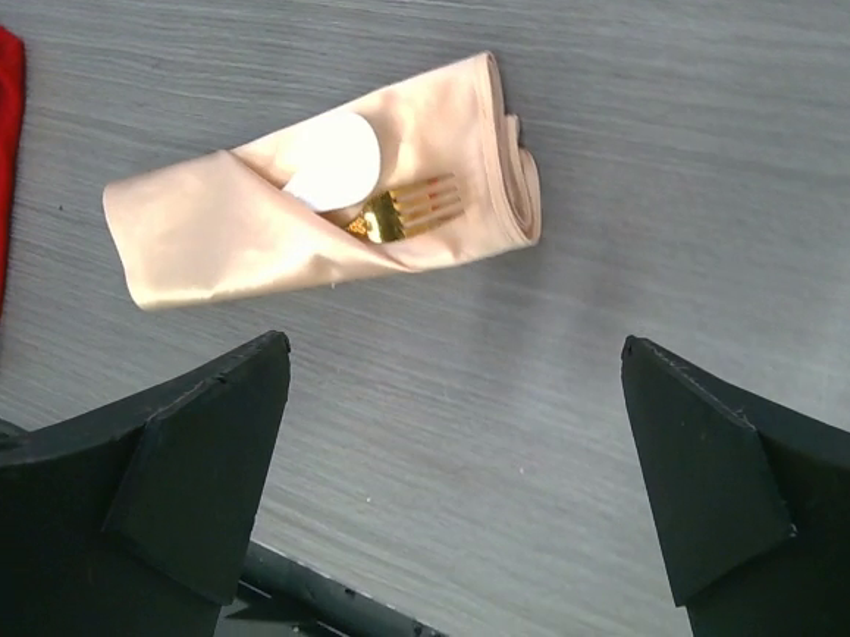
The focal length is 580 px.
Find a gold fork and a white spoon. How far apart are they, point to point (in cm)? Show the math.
Gold fork: pixel (404, 212), depth ≈ 29.3 cm
White spoon: pixel (335, 153), depth ≈ 30.1 cm
Difference across the image ≈ 4.9 cm
Depth difference = 30.1 - 29.3 = 0.8 cm
Total distance = √(difference across the image² + depth difference²) = √(4.9² + 0.8²) = 5.0 cm
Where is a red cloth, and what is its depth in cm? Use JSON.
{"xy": [6, 163], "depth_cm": 39.5}
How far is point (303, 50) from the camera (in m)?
0.324
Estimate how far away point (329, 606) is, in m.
0.359
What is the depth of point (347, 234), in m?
0.301
